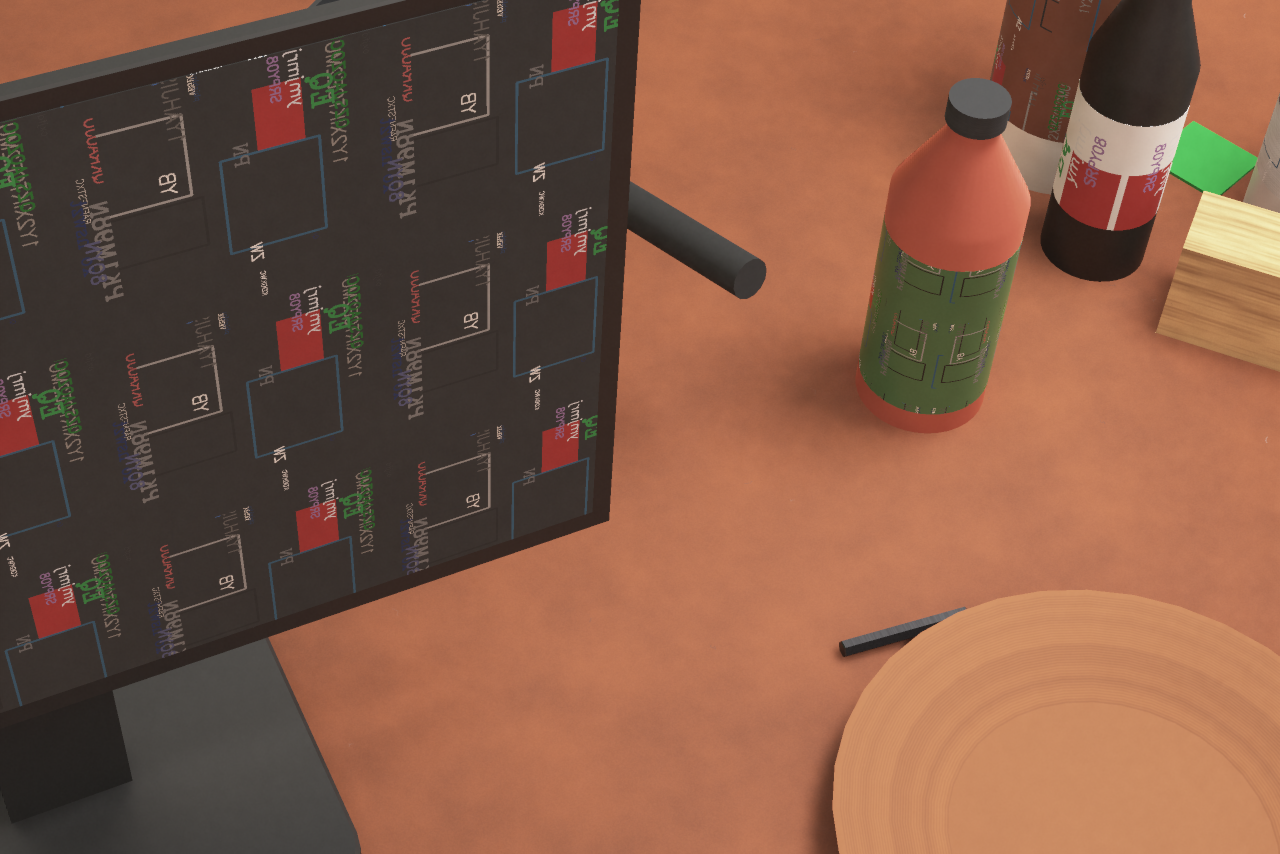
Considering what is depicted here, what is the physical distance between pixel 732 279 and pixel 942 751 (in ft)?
0.81

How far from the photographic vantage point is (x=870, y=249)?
49.81 inches

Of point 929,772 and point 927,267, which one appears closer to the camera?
point 929,772

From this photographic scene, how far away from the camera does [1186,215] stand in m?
1.30

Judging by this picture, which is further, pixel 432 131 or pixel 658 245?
pixel 658 245

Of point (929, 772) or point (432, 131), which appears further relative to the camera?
point (929, 772)

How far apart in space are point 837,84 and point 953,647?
1.448 ft

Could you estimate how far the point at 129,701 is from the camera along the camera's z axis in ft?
3.35

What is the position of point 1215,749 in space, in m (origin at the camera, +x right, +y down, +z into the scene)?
(0.272, 0.152, 1.041)

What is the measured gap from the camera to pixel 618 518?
112.3cm

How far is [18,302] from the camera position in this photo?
753 millimetres

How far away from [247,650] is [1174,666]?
444 millimetres

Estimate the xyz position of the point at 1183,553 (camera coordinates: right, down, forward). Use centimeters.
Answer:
(27.7, 6.5, 112.6)

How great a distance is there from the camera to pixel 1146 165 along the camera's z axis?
1.19m

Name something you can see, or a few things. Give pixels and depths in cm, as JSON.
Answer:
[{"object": "bottle", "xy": [944, 268], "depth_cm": 108.3}]

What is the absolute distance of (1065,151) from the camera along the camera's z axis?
4.002 feet

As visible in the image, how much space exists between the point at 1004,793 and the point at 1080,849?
0.04m

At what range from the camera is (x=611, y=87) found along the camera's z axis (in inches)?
31.77
